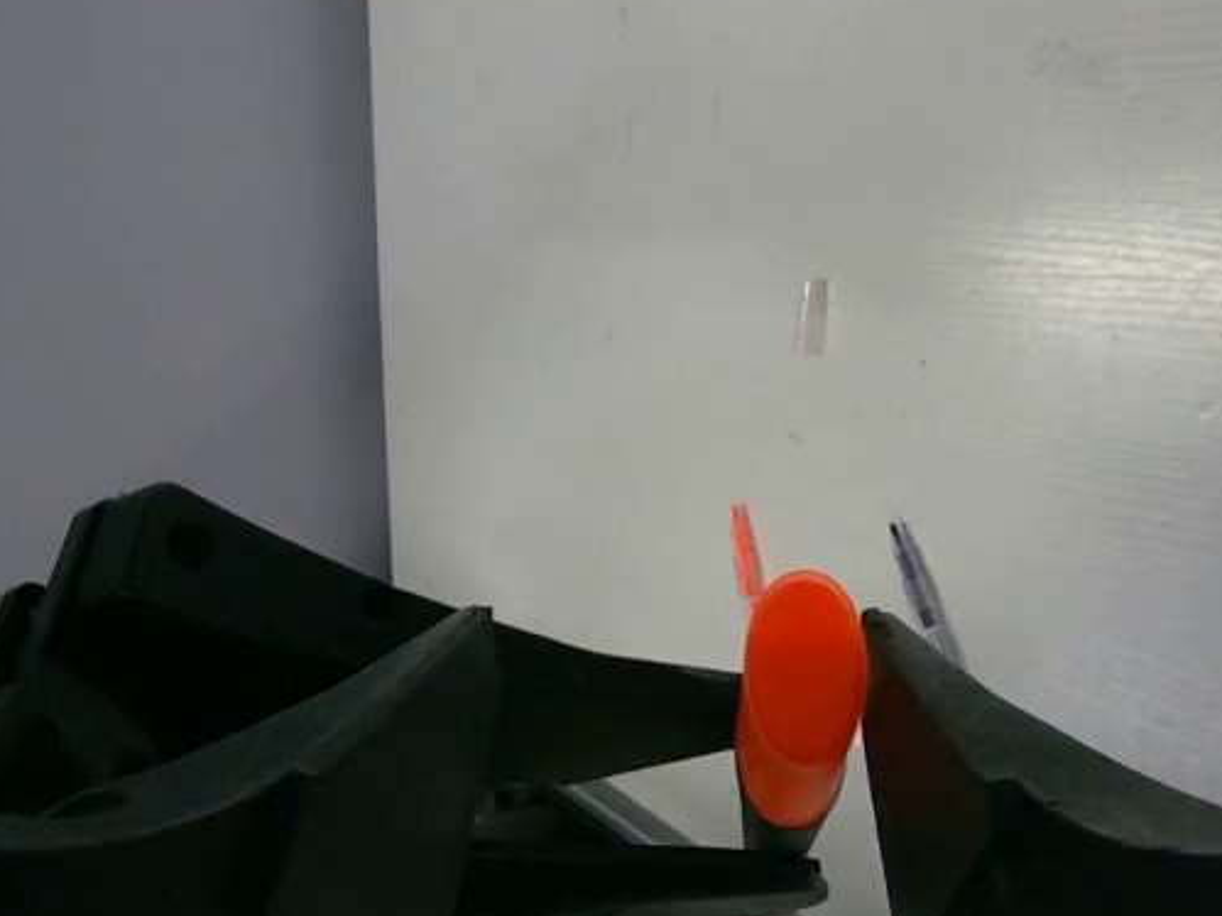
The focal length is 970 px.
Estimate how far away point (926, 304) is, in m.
0.374
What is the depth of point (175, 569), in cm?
14.5
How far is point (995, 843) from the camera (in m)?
0.074
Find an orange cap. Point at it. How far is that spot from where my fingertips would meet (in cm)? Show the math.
Where the fingertips would meet: at (674, 633), depth ≈ 14.9 cm
Orange cap: at (802, 677), depth ≈ 12.1 cm
Forward = object depth - fingertip depth = 12.1 - 14.9 = -2.8 cm
Right of the fingertips ≈ 1.7 cm
Down from the fingertips ≈ 0.2 cm
Distance = √(forward² + right² + down²) = √((-2.8)² + 1.7² + 0.2²) = 3.3 cm
